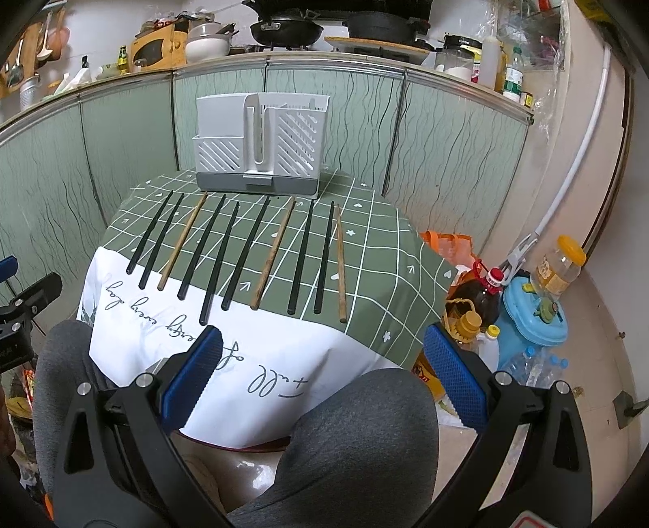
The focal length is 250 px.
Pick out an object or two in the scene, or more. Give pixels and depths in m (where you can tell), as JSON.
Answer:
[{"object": "grey slotted utensil holder", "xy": [262, 146], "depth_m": 0.389}, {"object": "green checked tablecloth", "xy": [381, 251], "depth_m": 0.345}, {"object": "blue container", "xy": [531, 313], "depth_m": 0.523}, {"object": "jar", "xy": [562, 264]}]

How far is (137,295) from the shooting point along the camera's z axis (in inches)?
9.35

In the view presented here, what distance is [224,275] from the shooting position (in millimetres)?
282

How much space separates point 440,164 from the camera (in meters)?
0.694

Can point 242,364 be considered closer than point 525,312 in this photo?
Yes

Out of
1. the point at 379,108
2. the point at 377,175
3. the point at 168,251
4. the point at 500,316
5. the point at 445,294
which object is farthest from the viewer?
the point at 377,175

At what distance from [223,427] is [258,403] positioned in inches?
1.62

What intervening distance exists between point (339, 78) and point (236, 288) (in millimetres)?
704

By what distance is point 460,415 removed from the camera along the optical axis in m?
0.068

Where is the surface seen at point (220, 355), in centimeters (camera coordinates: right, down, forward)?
(-4.7, 4.4, 10.3)

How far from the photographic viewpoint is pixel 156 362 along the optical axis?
0.186 meters

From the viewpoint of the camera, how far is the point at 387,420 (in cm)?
19.0

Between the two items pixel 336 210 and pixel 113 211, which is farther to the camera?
pixel 113 211

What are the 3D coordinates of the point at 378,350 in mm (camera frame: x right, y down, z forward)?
(70, 111, 289)

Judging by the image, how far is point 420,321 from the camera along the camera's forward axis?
0.341 metres

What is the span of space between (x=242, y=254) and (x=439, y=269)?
1.005 ft

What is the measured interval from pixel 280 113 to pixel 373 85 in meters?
0.455

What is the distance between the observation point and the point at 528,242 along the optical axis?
56.3cm
